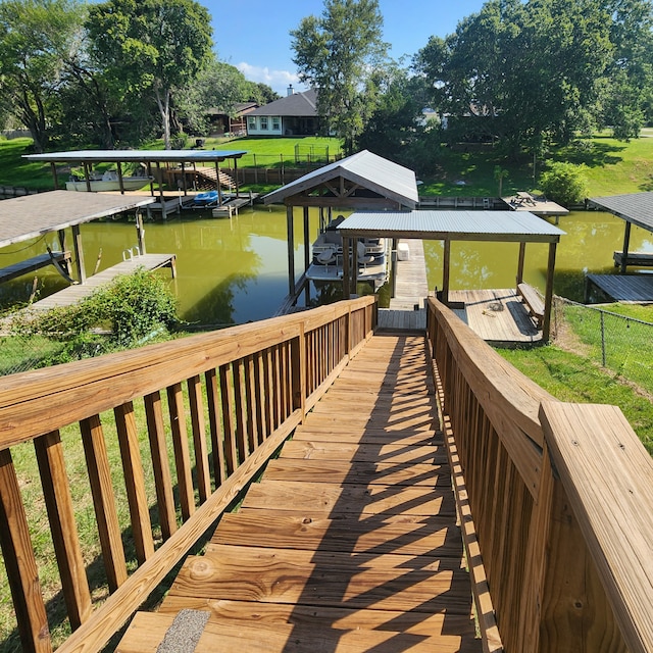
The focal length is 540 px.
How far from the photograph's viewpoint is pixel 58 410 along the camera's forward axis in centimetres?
138

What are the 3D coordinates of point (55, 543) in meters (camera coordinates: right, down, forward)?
(-0.72, 0.57, 1.44)

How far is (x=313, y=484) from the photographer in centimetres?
302

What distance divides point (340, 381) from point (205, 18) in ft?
144

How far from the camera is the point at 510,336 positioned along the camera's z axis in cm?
1125

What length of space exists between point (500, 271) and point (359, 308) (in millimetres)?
12011

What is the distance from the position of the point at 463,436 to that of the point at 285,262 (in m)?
17.0

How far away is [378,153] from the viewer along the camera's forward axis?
37594mm

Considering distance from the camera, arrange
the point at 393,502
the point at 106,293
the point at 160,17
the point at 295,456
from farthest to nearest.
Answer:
the point at 160,17 > the point at 106,293 > the point at 295,456 > the point at 393,502

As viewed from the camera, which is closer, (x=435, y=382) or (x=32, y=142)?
(x=435, y=382)

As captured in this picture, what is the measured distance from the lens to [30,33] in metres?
43.2

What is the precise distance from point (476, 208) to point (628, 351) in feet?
71.0

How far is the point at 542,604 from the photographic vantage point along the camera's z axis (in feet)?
3.41

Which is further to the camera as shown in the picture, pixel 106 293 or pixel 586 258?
pixel 586 258

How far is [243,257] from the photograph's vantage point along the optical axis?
65.4ft

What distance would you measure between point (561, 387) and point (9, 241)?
11487 millimetres

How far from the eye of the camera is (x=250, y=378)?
2.88m

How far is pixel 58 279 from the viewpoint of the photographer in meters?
17.0

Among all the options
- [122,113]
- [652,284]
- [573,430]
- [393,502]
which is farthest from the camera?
[122,113]

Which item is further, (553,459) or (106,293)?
(106,293)

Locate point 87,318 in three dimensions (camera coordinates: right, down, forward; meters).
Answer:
(-4.35, -0.14, 9.91)

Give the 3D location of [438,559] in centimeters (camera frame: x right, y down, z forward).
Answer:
(45, 95, 222)

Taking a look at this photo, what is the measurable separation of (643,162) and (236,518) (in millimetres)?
42898
